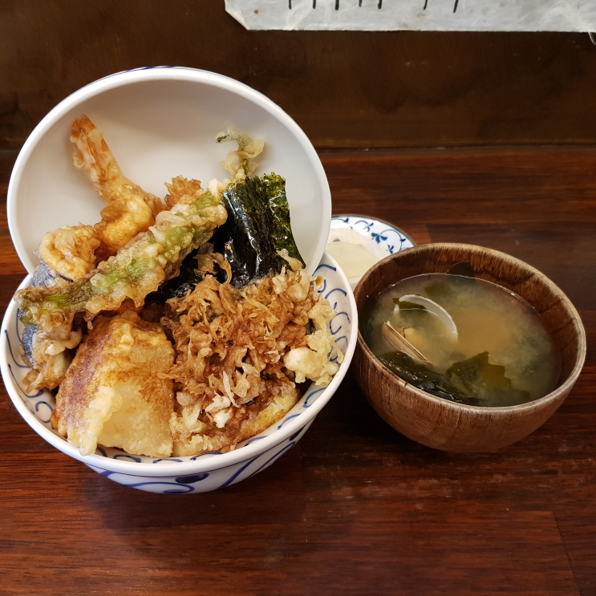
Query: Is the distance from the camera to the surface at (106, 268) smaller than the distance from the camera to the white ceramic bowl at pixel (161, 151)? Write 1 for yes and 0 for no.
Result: 1
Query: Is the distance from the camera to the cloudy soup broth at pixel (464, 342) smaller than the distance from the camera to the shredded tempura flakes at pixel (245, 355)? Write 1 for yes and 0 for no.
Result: 0
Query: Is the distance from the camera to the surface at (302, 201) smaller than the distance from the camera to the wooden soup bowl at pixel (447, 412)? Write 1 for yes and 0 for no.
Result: 0
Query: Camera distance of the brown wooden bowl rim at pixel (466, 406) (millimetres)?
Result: About 296 mm
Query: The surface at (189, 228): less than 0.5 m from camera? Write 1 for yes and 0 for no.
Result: 1
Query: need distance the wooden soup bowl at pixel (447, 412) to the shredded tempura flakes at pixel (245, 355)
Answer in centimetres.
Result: About 9 cm
